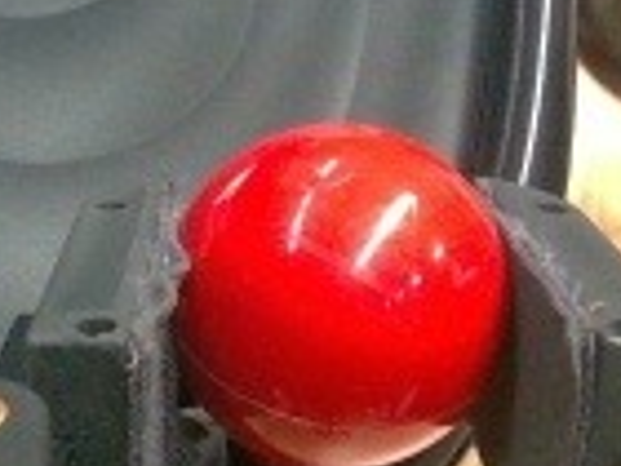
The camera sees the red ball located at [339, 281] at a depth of 3.3 inches.
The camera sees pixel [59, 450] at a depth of 2.8 inches.
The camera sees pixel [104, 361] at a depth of 2.9 inches.
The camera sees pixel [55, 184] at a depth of 6.1 inches.
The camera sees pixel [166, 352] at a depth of 3.3 inches.
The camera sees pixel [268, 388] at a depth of 3.4 inches.
